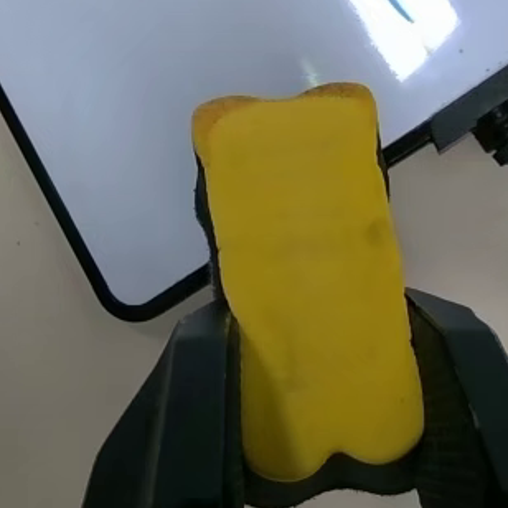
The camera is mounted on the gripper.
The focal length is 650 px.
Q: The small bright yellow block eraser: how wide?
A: 0.9 in.
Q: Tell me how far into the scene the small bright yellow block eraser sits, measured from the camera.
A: 3.7 in.
